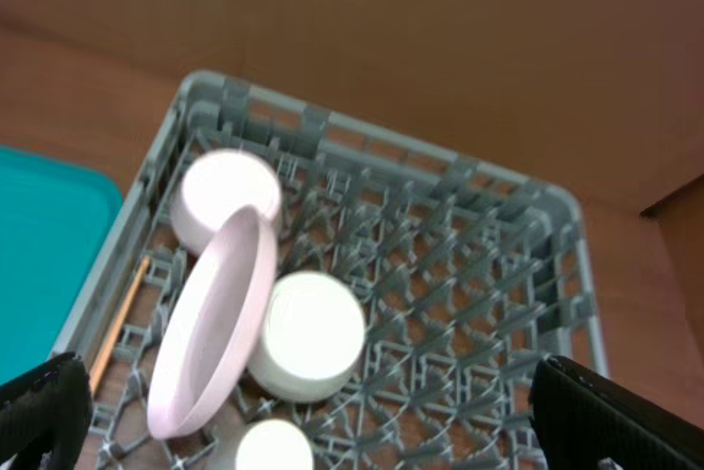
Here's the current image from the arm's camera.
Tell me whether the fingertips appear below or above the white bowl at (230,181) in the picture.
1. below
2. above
1.
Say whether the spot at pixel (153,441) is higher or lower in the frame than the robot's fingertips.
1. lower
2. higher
1.
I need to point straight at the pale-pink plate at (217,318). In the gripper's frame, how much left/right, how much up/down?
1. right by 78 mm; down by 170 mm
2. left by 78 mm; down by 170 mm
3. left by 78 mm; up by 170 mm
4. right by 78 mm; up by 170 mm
2.
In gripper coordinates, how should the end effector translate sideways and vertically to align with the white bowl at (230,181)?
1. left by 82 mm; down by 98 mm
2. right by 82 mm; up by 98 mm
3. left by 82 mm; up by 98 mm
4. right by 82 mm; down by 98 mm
1.
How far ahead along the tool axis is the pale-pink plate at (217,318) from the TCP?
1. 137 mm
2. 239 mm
2.
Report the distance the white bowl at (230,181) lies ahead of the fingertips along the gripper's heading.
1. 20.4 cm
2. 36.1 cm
2.
